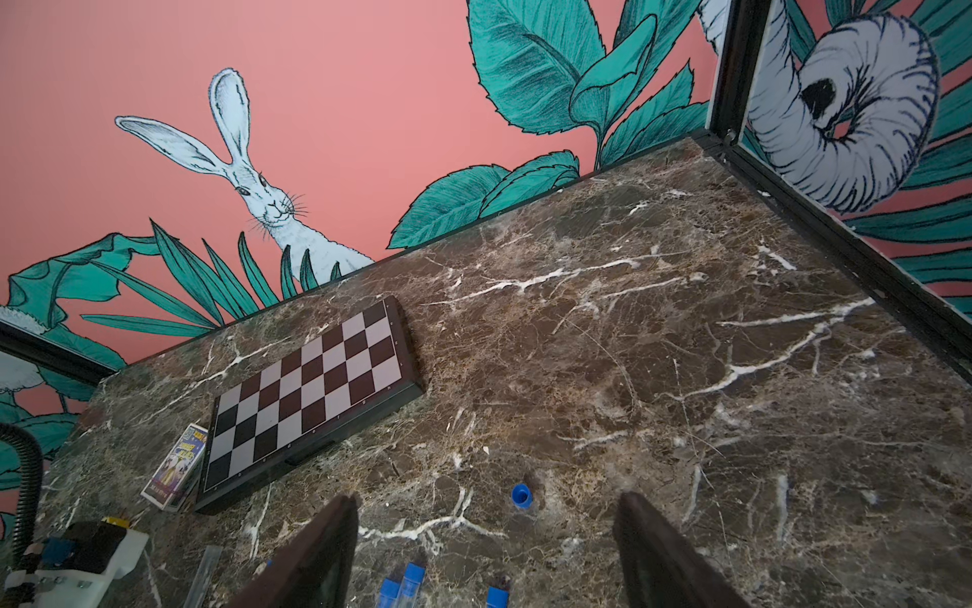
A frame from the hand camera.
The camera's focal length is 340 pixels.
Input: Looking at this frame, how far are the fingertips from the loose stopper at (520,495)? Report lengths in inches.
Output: 8.7 in
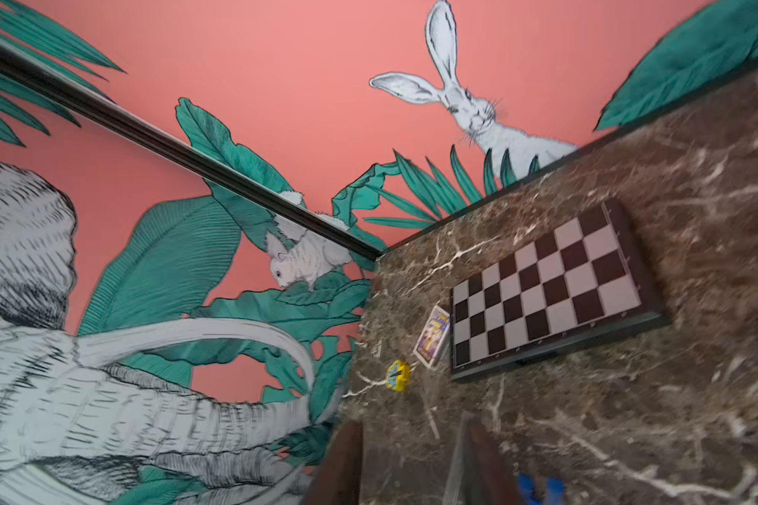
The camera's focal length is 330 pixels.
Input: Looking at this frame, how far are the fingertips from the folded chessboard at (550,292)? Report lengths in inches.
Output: 13.8 in
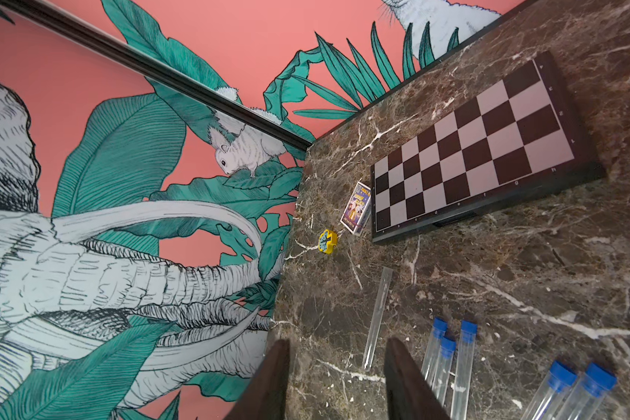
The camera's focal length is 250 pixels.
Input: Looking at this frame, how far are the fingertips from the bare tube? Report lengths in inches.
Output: 13.0 in
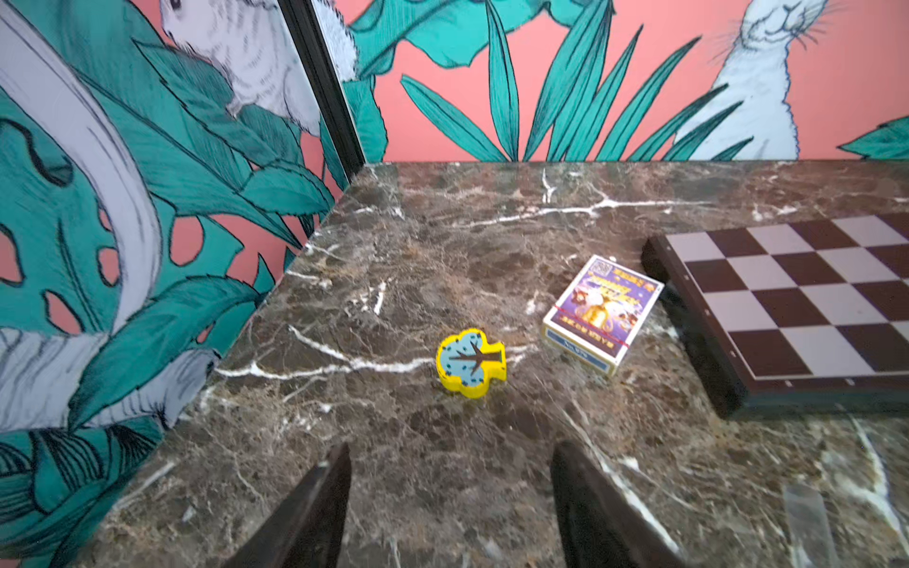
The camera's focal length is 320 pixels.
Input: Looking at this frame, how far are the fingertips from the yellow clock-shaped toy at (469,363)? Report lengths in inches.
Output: 6.0 in
